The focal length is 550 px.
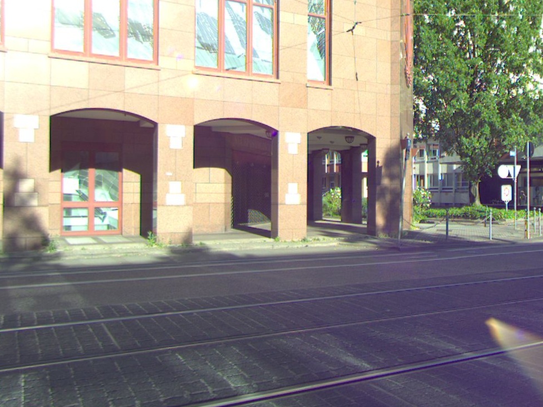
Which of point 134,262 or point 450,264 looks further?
point 134,262

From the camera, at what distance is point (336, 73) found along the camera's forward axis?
59.2 feet

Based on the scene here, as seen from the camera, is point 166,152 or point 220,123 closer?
point 166,152

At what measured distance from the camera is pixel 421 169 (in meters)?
63.4

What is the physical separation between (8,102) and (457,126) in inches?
1447

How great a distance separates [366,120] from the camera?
18.6m

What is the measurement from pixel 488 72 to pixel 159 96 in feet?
83.9

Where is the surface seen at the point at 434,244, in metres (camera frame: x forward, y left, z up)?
(15.21, -4.66, -1.14)

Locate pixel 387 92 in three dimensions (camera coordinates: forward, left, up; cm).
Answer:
(1892, -412, 379)

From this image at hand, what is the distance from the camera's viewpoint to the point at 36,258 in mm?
12534

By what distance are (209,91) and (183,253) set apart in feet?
16.9

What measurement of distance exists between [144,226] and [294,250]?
14.9 ft

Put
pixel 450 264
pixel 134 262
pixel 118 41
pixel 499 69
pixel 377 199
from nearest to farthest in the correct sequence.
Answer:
pixel 450 264, pixel 134 262, pixel 118 41, pixel 377 199, pixel 499 69

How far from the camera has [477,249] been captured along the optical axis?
13454 mm

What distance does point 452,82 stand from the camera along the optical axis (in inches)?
1331

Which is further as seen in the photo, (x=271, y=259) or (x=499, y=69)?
(x=499, y=69)

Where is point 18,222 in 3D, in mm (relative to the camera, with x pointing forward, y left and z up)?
(14535, 6227, -446)

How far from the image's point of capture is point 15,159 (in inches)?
569

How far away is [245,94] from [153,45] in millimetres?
2898

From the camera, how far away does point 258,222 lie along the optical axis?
20512 mm

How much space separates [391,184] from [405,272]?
34.8 feet

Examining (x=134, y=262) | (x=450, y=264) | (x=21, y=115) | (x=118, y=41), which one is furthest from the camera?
(x=118, y=41)

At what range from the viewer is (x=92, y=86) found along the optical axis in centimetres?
1514
